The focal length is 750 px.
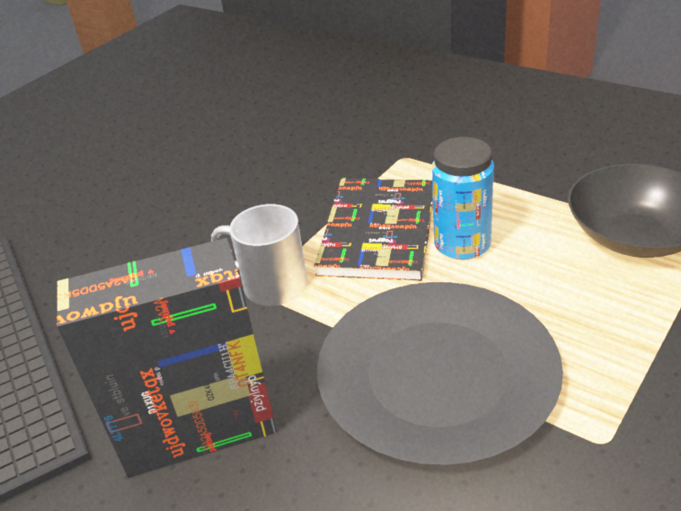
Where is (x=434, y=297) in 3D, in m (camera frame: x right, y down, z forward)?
(0.108, 0.048, 0.861)

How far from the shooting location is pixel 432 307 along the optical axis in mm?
853

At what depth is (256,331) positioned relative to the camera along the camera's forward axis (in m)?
0.866

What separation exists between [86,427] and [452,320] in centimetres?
40.6

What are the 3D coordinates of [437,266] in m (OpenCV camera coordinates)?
(0.120, 0.013, 0.923)

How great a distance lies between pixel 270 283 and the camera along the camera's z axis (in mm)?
874

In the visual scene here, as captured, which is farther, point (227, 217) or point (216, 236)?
point (227, 217)

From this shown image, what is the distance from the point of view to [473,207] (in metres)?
0.872

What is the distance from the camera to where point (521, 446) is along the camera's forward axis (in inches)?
27.94

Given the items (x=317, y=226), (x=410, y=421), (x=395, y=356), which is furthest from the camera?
(x=317, y=226)

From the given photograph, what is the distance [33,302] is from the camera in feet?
3.106

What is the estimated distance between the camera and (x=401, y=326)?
0.841 m

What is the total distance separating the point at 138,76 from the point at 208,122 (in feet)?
0.863

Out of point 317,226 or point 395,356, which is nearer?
point 395,356

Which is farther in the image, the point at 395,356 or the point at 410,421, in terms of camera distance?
the point at 395,356

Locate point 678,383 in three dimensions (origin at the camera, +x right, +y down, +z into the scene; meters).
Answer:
(0.338, 0.128, 0.748)

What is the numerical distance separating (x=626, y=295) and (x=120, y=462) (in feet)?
1.868

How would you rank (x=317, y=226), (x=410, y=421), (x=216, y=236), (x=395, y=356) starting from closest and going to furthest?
(x=410, y=421), (x=395, y=356), (x=216, y=236), (x=317, y=226)

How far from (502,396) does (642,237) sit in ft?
1.031

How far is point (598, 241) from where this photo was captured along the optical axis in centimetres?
87.9

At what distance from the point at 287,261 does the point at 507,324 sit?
25.6 cm

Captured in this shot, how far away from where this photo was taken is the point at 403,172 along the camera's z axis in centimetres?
109.2

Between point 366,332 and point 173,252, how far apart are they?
262mm
